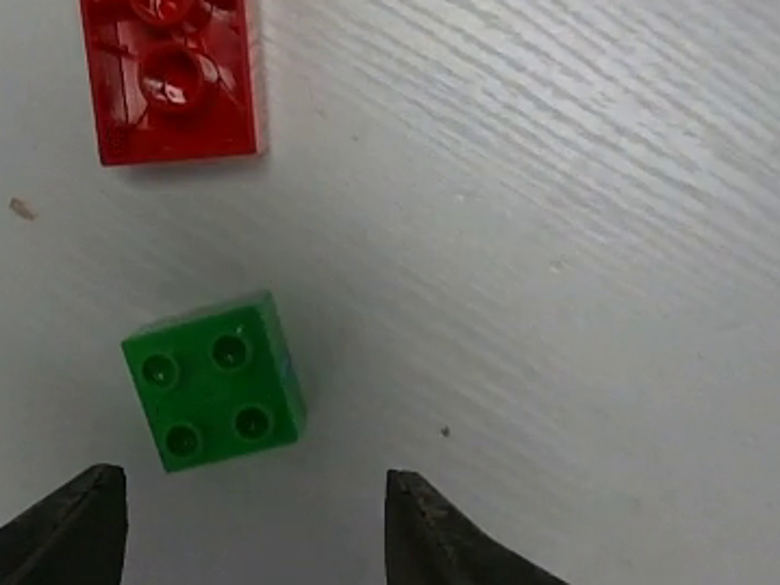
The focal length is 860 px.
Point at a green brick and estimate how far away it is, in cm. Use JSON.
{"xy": [216, 381], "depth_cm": 17.9}
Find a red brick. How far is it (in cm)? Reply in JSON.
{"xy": [164, 11], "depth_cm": 16.8}
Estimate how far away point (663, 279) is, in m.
0.185
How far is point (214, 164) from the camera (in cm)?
19.0
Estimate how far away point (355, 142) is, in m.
0.186
